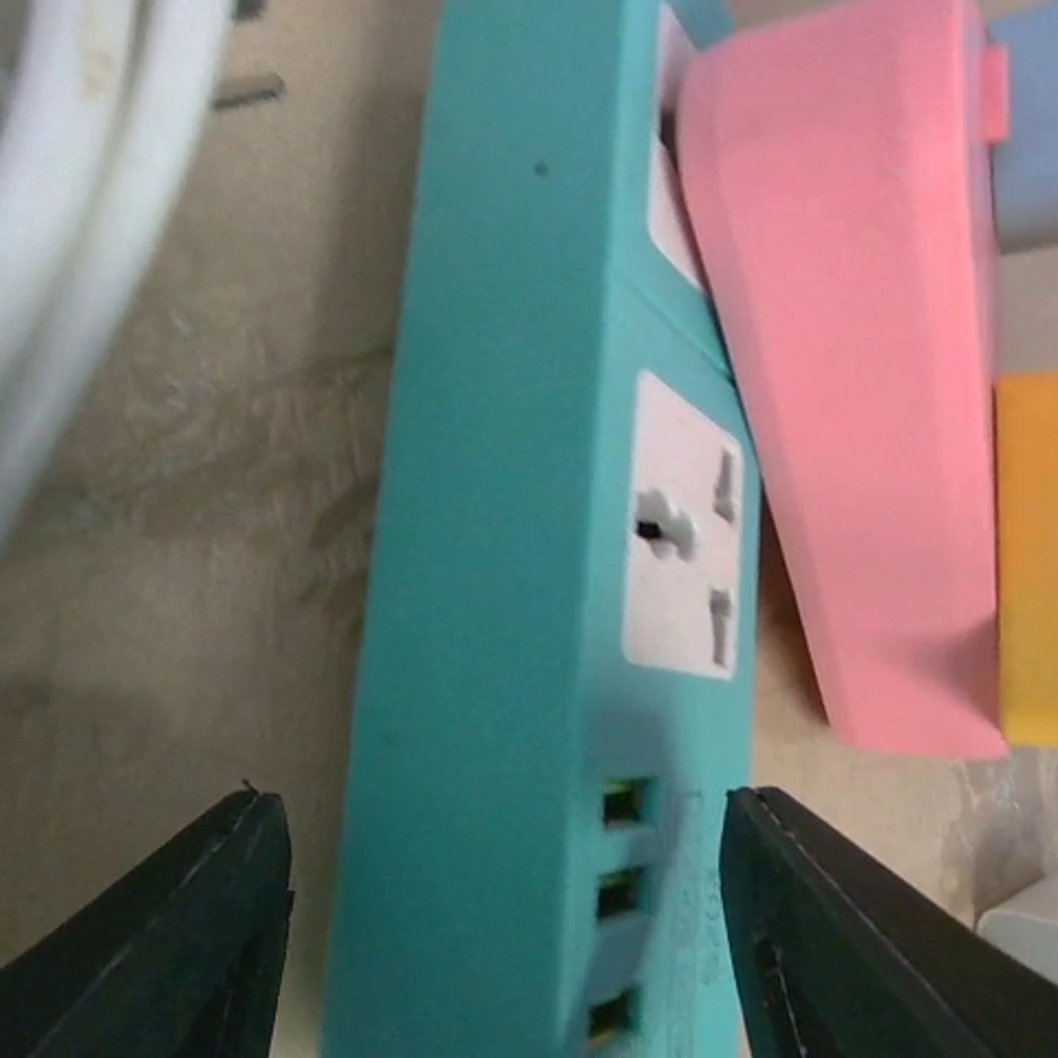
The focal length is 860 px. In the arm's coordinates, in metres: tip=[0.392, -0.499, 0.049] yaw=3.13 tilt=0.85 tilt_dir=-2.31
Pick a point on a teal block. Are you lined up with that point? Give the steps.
Teal block: pixel (505, 704)
Going straight down, the gripper lands at: (504, 836)
Gap right in the picture ≈ -0.004 m
Gap up in the picture ≈ 0.015 m
Picture right, in the arm's axes = (cos(yaw), sin(yaw)) = (cos(3.13), sin(3.13)) = (-1.000, 0.012)
Picture up, in the arm's axes = (-sin(yaw), cos(yaw)) = (-0.012, -1.000)
Move = gap right × picture right + gap up × picture up = -0.004 × (-1.000, 0.012) + 0.015 × (-0.012, -1.000) = (0.004, -0.015) m
Target = tip + move = (0.392, -0.499) + (0.004, -0.015) = (0.396, -0.514) m
Length of the move = √(0.004² + (-0.015)²) = 0.016 m
Lined up (within 0.02 m)? 0.016 < 0.02, so yes
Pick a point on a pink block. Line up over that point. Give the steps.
Pink block: pixel (834, 126)
Going straight down, the gripper lands at: (504, 836)
Gap right in the picture ≈ 0.024 m
Gap up in the picture ≈ 0.078 m
Picture right, in the arm's axes = (cos(yaw), sin(yaw)) = (cos(3.13), sin(3.13)) = (-1.000, 0.012)
Picture up, in the arm's axes = (-sin(yaw), cos(yaw)) = (-0.012, -1.000)
Move = gap right × picture right + gap up × picture up = 0.024 × (-1.000, 0.012) + 0.078 × (-0.012, -1.000) = (-0.025, -0.078) m
Target = tip + move = (0.392, -0.499) + (-0.025, -0.078) = (0.367, -0.577) m
Length of the move = √((-0.025)² + (-0.078)²) = 0.082 m
Lined up to begin with (within 0.02 m)? 0.082 ≥ 0.02, so no
